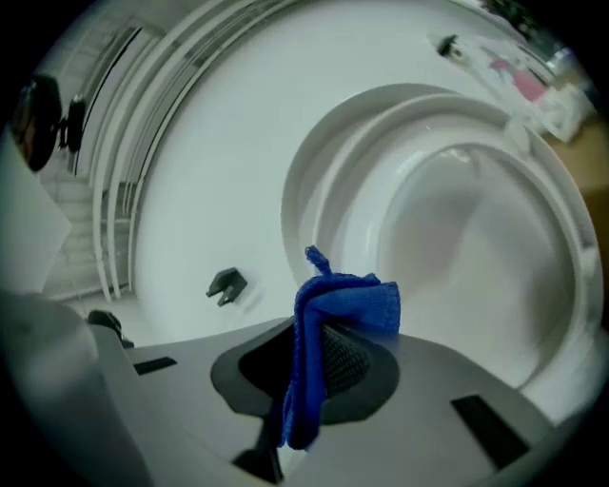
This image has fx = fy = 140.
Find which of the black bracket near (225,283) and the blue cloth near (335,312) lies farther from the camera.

the black bracket

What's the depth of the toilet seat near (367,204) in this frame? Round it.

approximately 19 cm

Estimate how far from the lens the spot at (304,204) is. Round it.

approximately 22 cm

